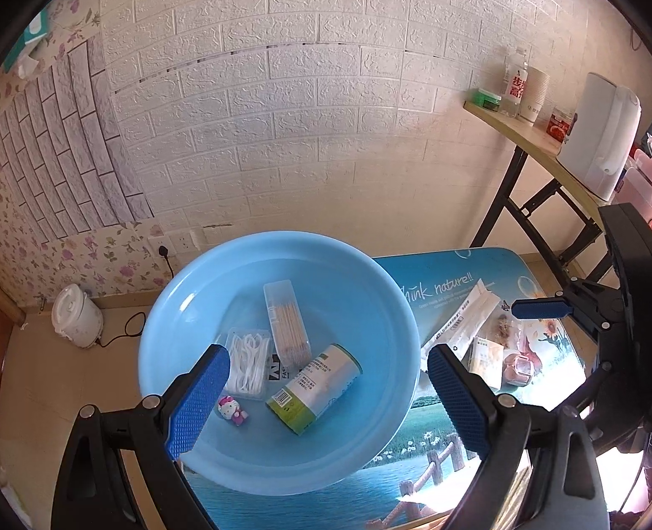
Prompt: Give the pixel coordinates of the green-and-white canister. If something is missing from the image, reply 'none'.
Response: column 314, row 395

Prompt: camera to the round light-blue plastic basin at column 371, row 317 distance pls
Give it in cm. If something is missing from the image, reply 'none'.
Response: 25

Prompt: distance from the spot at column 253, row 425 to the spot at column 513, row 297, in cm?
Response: 42

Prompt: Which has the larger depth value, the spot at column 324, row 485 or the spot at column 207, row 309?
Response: spot at column 207, row 309

